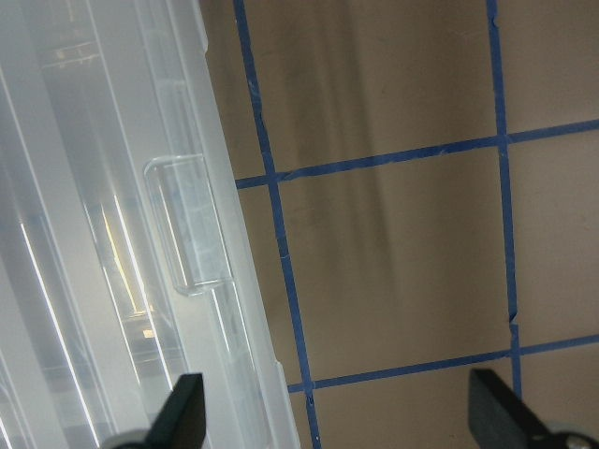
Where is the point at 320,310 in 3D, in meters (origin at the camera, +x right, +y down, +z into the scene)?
(0.021, 0.093, 0.475)

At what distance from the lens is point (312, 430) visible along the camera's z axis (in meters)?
0.507

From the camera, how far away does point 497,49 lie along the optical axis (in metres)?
0.422

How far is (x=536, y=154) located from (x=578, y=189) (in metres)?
0.061

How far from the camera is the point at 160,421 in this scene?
0.380 feet

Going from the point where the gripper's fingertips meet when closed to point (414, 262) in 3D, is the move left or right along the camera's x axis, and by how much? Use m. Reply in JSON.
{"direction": "right", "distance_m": 0.109}

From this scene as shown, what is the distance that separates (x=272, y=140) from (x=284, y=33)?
10.2 centimetres

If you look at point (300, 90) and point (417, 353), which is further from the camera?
point (417, 353)

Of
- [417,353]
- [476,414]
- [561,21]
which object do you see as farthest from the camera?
[417,353]

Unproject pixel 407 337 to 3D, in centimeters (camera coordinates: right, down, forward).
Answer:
(11.8, 12.6, 48.5)

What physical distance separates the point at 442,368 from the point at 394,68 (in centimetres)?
33.0

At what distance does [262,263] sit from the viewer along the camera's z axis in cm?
46.2

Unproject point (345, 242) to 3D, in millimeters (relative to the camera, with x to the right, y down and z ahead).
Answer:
(47, 19, 460)

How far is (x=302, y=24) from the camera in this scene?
413mm

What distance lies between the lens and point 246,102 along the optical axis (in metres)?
0.427

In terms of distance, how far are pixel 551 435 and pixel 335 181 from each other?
0.352 m

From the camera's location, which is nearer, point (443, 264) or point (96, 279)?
point (96, 279)

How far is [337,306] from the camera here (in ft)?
1.558

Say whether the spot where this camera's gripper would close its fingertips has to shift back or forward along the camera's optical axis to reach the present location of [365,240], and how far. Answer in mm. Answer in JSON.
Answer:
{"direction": "forward", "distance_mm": 300}

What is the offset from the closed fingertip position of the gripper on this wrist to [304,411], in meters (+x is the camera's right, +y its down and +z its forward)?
(-0.008, 0.157, 0.341)

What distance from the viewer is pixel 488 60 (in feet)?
1.391

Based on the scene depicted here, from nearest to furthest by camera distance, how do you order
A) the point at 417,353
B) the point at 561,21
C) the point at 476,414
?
the point at 476,414 < the point at 561,21 < the point at 417,353

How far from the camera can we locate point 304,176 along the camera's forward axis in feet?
1.457

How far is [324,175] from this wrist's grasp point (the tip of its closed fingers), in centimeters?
30.4

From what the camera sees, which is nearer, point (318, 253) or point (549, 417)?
point (318, 253)

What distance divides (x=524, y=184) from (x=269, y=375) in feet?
1.057

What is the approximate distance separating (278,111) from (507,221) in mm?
265
